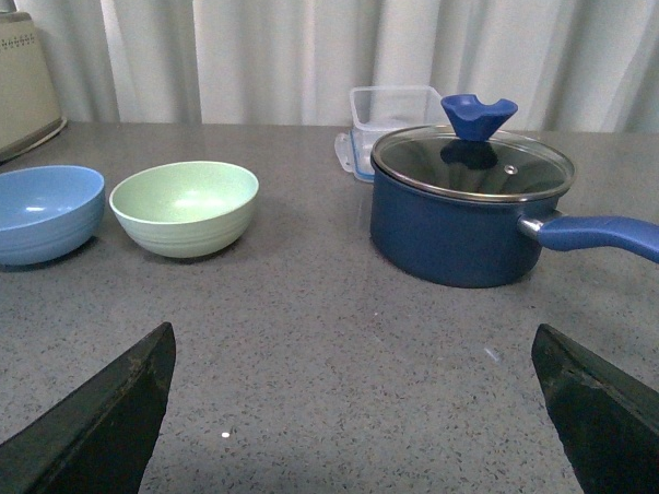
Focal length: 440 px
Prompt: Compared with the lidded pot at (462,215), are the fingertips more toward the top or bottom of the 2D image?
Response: Bottom

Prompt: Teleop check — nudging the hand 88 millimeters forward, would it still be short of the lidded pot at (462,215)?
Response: Yes

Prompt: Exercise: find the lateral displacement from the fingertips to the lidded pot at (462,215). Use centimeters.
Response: 10.6 centimeters right

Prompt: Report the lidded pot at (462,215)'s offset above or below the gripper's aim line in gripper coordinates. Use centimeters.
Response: 8.0 centimeters down

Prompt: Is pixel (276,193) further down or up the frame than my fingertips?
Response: Up

